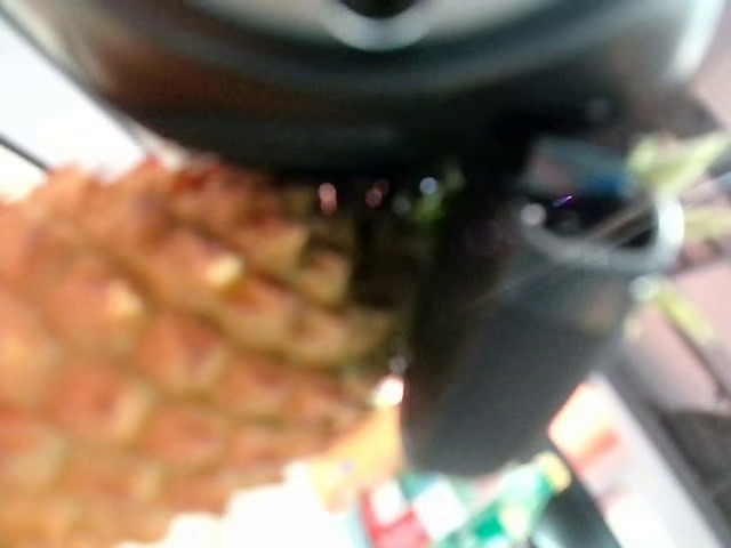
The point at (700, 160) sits 139 millimetres from the camera.
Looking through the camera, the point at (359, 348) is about 70 millimetres away.
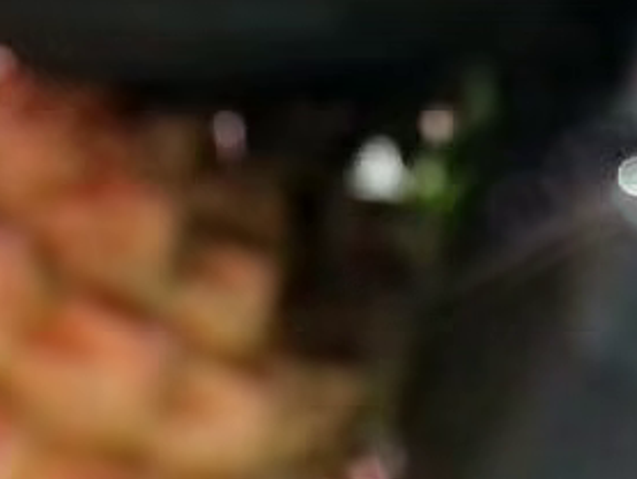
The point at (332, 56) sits 63 millimetres from the camera.
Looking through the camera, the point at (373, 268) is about 74 millimetres away.
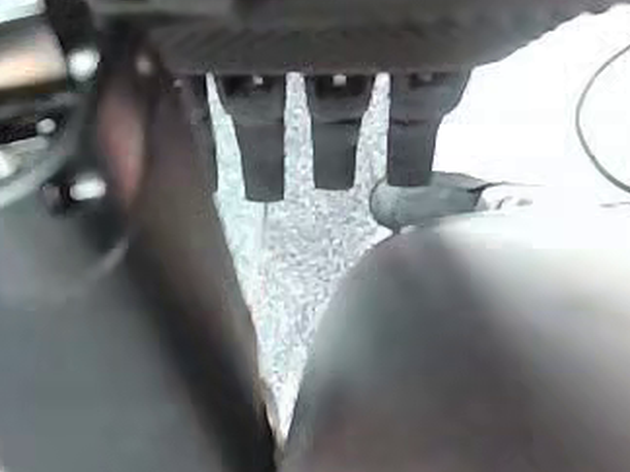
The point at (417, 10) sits 59 millimetres from the camera.
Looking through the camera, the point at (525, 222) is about 96 millimetres away.
